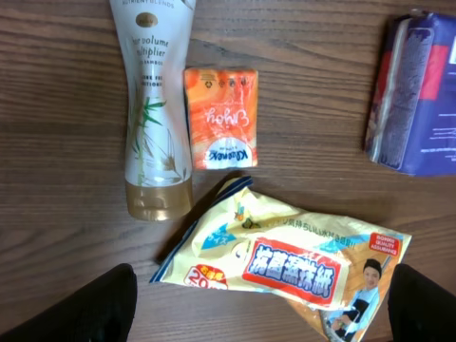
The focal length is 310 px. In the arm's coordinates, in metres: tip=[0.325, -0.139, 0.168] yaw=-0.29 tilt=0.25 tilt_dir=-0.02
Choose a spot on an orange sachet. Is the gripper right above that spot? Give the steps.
Orange sachet: pixel (221, 89)
Where the gripper would land: (208, 142)
Error right in the picture: about 0.011 m
Error up in the picture: about 0.038 m
Picture right, in the arm's axes = (cos(yaw), sin(yaw)) = (cos(-0.29), sin(-0.29)) = (0.958, -0.286)
Picture up, in the arm's axes = (-sin(yaw), cos(yaw)) = (0.286, 0.958)
Move = error right * picture right + error up * picture up = 0.011 * (0.958, -0.286) + 0.038 * (0.286, 0.958) = (0.021, 0.033) m
Target = tip + move = (0.325, -0.139) + (0.021, 0.033) = (0.346, -0.106) m
Distance to move = sqrt(0.021^2 + 0.033^2) = 0.039 m
Lined up (within 0.02 m)? 0.039 >= 0.02, so no
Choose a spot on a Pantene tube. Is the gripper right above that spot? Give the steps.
Pantene tube: pixel (152, 20)
Where the gripper would land: (208, 142)
Error right in the picture: about -0.030 m
Error up in the picture: about 0.080 m
Picture right, in the arm's axes = (cos(yaw), sin(yaw)) = (cos(-0.29), sin(-0.29)) = (0.958, -0.286)
Picture up, in the arm's axes = (-sin(yaw), cos(yaw)) = (0.286, 0.958)
Move = error right * picture right + error up * picture up = -0.030 * (0.958, -0.286) + 0.080 * (0.286, 0.958) = (-0.006, 0.085) m
Target = tip + move = (0.325, -0.139) + (-0.006, 0.085) = (0.319, -0.054) m
Distance to move = sqrt((-0.006)^2 + 0.085^2) = 0.085 m
Lined up (within 0.02 m)? 0.085 >= 0.02, so no
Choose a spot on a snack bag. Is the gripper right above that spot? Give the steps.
Snack bag: pixel (261, 246)
Where the gripper would land: (208, 142)
Error right in the picture: about 0.041 m
Error up in the picture: about -0.096 m
Picture right, in the arm's axes = (cos(yaw), sin(yaw)) = (cos(-0.29), sin(-0.29)) = (0.958, -0.286)
Picture up, in the arm's axes = (-sin(yaw), cos(yaw)) = (0.286, 0.958)
Move = error right * picture right + error up * picture up = 0.041 * (0.958, -0.286) + (-0.096) * (0.286, 0.958) = (0.012, -0.104) m
Target = tip + move = (0.325, -0.139) + (0.012, -0.104) = (0.337, -0.243) m
Distance to move = sqrt(0.012^2 + (-0.104)^2) = 0.105 m
Lined up (within 0.02 m)? 0.105 >= 0.02, so no
